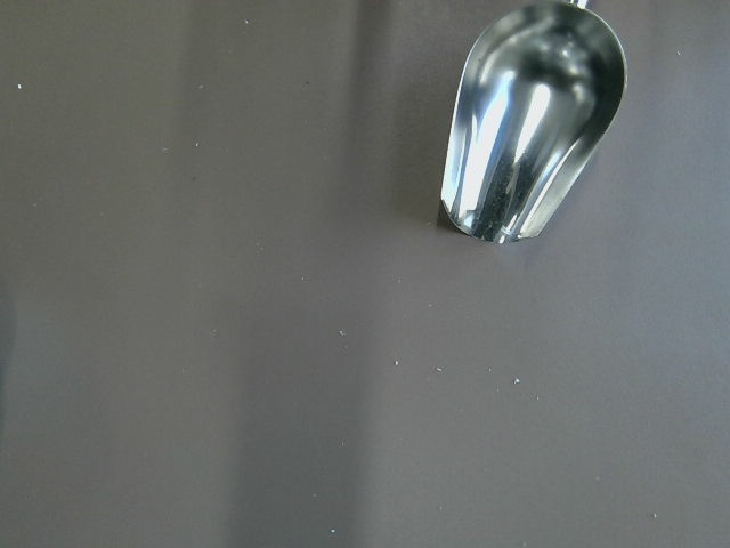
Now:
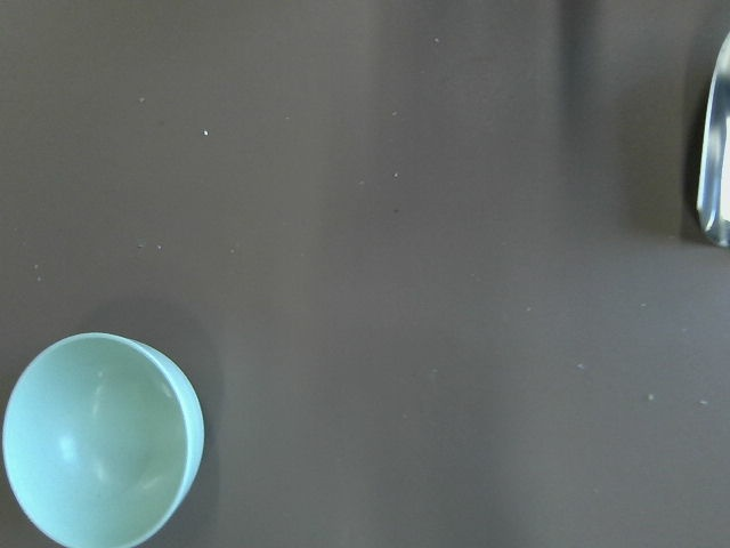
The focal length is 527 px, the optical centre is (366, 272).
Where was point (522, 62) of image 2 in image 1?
[320, 52]
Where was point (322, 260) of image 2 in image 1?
[120, 219]
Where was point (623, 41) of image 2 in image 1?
[407, 44]
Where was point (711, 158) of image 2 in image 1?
[456, 153]
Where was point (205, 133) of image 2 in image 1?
[19, 86]
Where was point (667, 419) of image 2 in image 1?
[410, 383]
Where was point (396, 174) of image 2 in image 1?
[197, 144]
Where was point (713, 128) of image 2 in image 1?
[458, 128]
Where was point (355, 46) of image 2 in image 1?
[170, 18]
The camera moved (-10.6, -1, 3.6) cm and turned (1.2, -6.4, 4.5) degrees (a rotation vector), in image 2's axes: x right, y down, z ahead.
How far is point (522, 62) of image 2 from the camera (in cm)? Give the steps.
In image 1: (320, 52)
Lens distortion: small
Without the rotation = (320, 52) rotated by (-1.2, 6.4, -4.5) degrees = (363, 68)
Parallax in x = 363 − 522 = -159 px
Pixels from centre = 363 − 366 = -3 px
Depth = (focal length × move right − pixels from centre × move ahead) ÷ parallax = (527 × (-10.6) − (-3) × 3.6) ÷ (-159) = (-5586.2 − (-10.8)) ÷ (-159) = -5575.4 ÷ (-159) = 35.1 cm
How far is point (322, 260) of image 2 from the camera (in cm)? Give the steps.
In image 1: (120, 219)
Lens distortion: small
Without the rotation = (120, 219) rotated by (-1.2, 6.4, -4.5) degrees = (186, 249)
Parallax in x = 186 − 322 = -136 px
Pixels from centre = 186 − 366 = -180 px
Depth = (focal length × move right − pixels from centre × move ahead) ÷ parallax = (527 × (-10.6) − (-180) × 3.6) ÷ (-136) = (-5586.2 − (-648)) ÷ (-136) = -4938.2 ÷ (-136) = 36.3 cm
